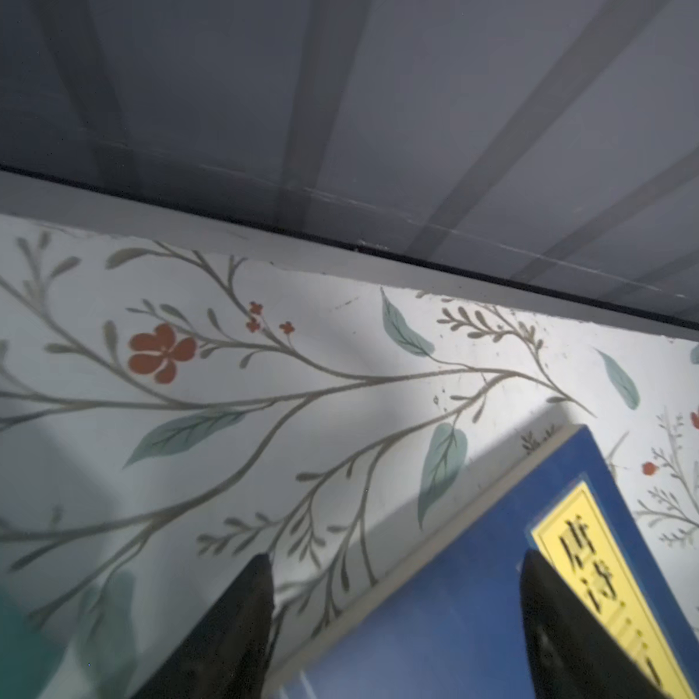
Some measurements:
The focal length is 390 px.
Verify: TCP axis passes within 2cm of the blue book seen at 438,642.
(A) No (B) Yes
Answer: A
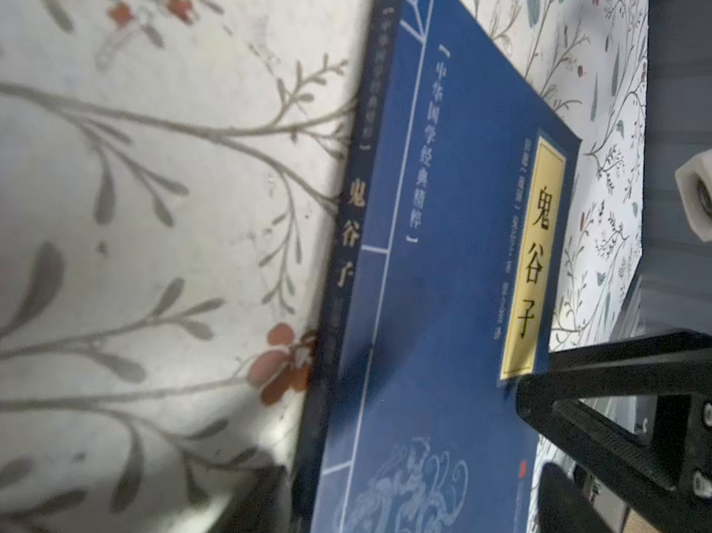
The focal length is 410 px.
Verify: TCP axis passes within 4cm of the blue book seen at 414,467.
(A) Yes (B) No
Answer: A
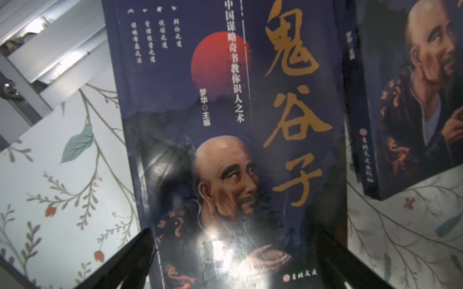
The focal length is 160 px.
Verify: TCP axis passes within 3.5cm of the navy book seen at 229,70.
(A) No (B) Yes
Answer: A
